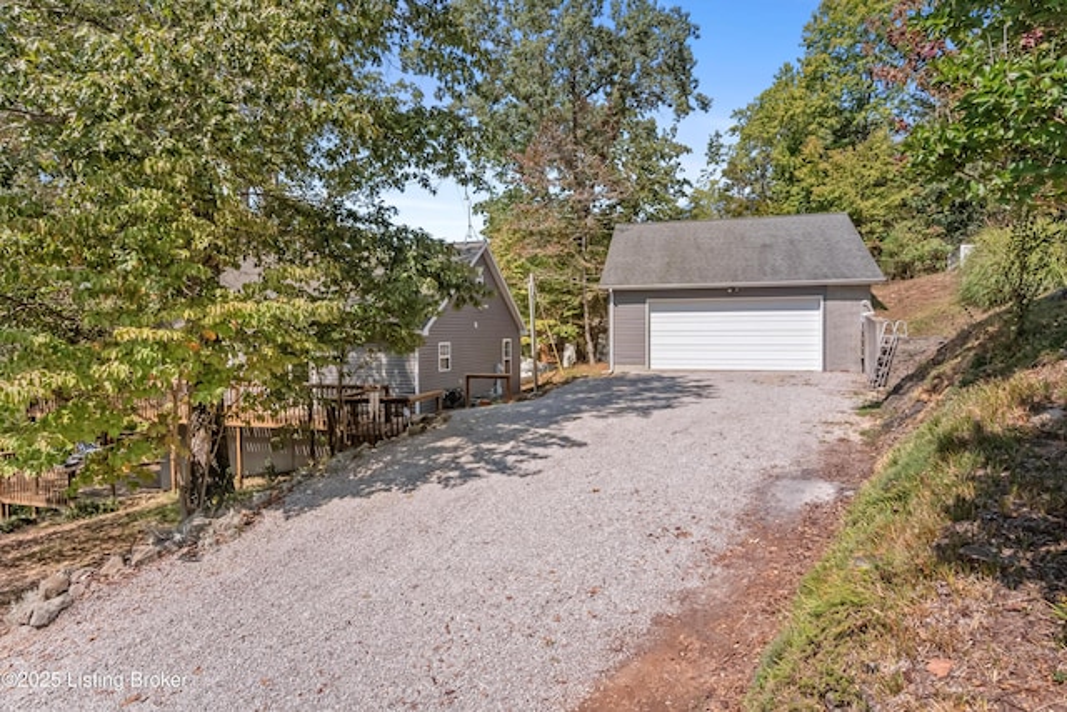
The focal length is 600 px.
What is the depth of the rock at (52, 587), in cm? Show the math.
Endpoints: (37, 592), (70, 579)
Actual size ≈ 28.7 cm
Size in the image = √((70 - 37)² + (592 - 579)²) = 35 px
Depth = focal length · actual size / size in the image = 600 · 28.7 / 35 = 492.0 cm
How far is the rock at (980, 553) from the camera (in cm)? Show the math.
Endpoints: (959, 552), (999, 557)
Actual size ≈ 21.6 cm
Size in the image = √((999 - 959)² + (557 - 552)²) = 40 px
Depth = focal length · actual size / size in the image = 600 · 21.6 / 40 = 324.0 cm
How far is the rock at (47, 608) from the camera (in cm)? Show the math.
Endpoints: (31, 627), (65, 593)
Actual size ≈ 36.7 cm
Size in the image = √((65 - 31)² + (627 - 593)²) = 48 px
Depth = focal length · actual size / size in the image = 600 · 36.7 / 48 = 458.8 cm
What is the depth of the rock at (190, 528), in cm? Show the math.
Endpoints: (177, 541), (204, 515)
Actual size ≈ 36.5 cm
Size in the image = √((204 - 177)² + (541 - 515)²) = 37 px
Depth = focal length · actual size / size in the image = 600 · 36.5 / 37 = 591.9 cm
